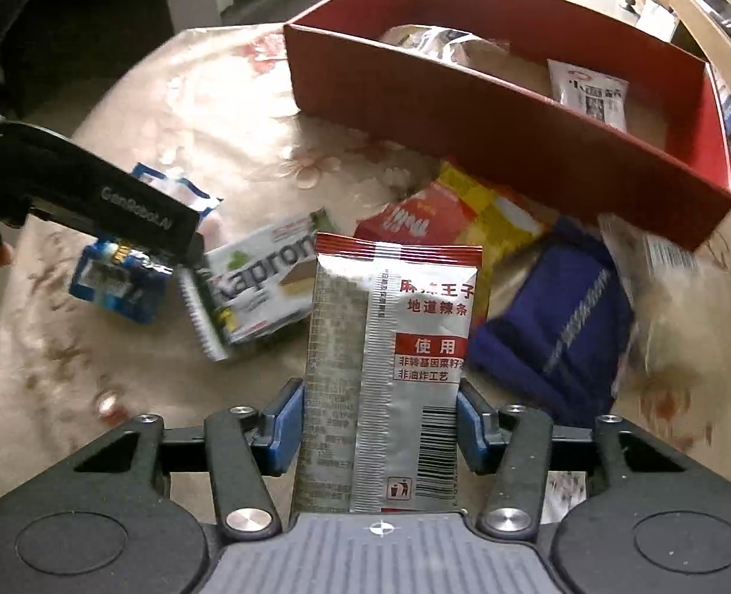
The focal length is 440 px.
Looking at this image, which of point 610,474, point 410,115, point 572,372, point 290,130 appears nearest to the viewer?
point 610,474

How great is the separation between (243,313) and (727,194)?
24.0 centimetres

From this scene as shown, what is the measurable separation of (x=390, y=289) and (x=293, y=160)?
0.161m

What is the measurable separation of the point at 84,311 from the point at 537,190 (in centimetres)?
26.2

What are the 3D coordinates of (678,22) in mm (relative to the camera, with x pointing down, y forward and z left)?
(-567, 596, -638)

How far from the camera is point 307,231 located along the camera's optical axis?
0.209 metres

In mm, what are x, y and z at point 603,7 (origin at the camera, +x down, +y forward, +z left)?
(-1005, 1110, -815)

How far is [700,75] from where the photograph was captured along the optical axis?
0.776ft

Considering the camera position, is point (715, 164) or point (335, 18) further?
point (335, 18)

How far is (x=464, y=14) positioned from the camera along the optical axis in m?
0.313

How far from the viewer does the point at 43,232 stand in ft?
0.778

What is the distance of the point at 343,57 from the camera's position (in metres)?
0.224

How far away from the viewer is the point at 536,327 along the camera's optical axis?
0.609 feet

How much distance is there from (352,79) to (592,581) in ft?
0.839

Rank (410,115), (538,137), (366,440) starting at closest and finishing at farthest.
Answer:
(366,440)
(538,137)
(410,115)

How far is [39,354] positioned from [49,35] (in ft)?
2.367

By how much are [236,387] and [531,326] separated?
134 millimetres

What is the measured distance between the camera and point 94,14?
0.481 m

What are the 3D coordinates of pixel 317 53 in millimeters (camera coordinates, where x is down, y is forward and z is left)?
(-143, 230, 29)

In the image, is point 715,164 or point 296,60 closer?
point 715,164

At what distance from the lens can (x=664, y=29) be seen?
674mm

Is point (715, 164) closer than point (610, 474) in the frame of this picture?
No

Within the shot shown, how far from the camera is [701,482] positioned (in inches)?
2.15
